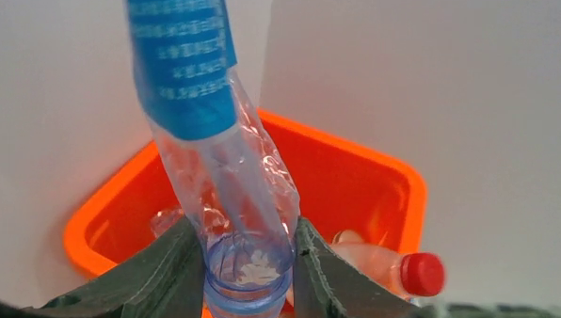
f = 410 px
Question: Camera distance of the spot at column 234, row 146?
Answer: 10.7 centimeters

Question: So is the spot at column 318, row 15 further from the camera than 89 centimeters, would you say? Return a boolean.
Answer: False

Question: Now find how far the spot at column 318, row 15 is from the spot at column 506, row 166.
Answer: 34.5 centimeters

Question: How far away does the spot at column 509, row 108 sit from the point where this was shot?
Answer: 55.0 centimeters

Question: What distance separates the spot at column 319, row 25 from the camera?
Answer: 60.2 centimeters

Question: Say the depth of the spot at column 262, row 252.
Answer: 12.2 centimeters

Question: Looking at this photo, what's the depth of the spot at column 206, row 128?
Answer: 10.1 centimeters

